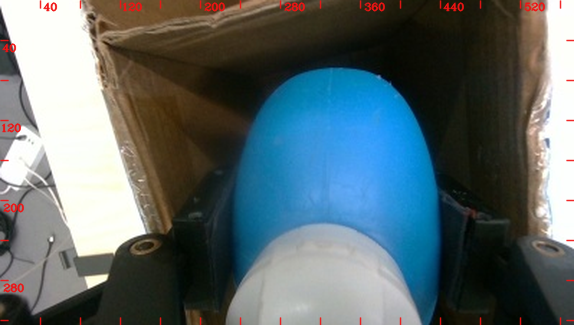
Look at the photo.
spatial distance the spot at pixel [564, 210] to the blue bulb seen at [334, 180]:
24 centimeters.
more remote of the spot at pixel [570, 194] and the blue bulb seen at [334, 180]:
The spot at pixel [570, 194].
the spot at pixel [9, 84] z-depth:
107 centimeters.
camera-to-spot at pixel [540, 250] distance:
6 centimeters.
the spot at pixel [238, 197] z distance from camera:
8 centimeters.
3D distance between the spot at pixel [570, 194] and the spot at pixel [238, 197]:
25 centimeters.
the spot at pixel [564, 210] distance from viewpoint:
21 centimeters.
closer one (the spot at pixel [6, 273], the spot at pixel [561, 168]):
The spot at pixel [561, 168].
